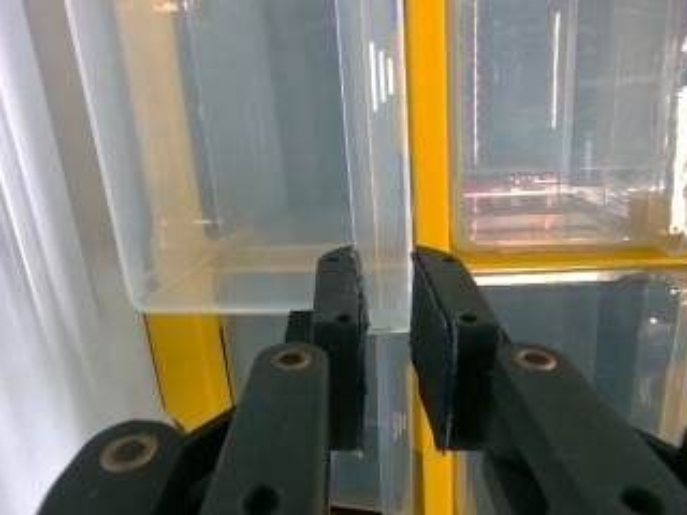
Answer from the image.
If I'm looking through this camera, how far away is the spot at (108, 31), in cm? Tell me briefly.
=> About 11.7 cm.
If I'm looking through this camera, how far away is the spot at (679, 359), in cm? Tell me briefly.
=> About 15.7 cm.
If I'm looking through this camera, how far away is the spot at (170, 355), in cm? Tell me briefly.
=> About 17.9 cm.
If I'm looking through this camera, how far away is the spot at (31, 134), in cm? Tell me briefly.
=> About 13.4 cm.
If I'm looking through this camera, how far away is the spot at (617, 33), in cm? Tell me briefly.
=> About 14.5 cm.
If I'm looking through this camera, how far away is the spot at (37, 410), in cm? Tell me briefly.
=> About 11.6 cm.
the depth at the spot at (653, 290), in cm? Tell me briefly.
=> Maybe 15.8 cm.
